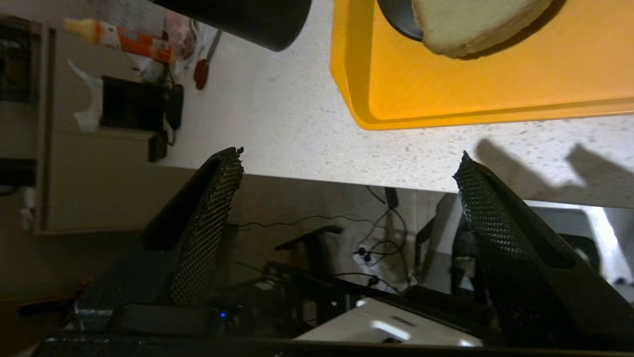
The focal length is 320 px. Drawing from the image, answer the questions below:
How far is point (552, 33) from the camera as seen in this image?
217 mm

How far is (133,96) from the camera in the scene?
910mm

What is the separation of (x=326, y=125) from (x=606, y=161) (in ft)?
0.865

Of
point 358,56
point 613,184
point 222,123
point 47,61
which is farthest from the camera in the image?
point 47,61

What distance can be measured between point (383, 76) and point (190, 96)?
1.822ft

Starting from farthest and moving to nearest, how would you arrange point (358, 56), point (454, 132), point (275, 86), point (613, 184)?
point (275, 86) → point (358, 56) → point (454, 132) → point (613, 184)

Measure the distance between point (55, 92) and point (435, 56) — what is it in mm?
2079

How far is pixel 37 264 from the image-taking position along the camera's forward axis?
1816 millimetres

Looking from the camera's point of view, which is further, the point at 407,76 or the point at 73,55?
the point at 73,55

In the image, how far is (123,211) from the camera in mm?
1934

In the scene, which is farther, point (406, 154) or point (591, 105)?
point (406, 154)

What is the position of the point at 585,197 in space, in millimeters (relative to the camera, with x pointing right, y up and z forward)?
(174, -12, 204)

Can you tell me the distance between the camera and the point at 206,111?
2.209 feet

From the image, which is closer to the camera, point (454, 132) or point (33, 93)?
point (454, 132)

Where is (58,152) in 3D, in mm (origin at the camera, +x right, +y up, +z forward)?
(-1399, 144, 1714)

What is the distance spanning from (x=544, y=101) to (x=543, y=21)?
0.186 ft

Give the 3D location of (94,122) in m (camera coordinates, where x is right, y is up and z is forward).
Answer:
(-0.608, 0.154, 0.867)

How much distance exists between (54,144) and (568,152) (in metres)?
2.177

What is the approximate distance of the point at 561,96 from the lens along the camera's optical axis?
0.213m

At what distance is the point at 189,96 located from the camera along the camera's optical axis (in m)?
0.749

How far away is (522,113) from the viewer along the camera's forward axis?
224 mm

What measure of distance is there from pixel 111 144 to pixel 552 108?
81.23 inches

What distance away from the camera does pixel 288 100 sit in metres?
0.451
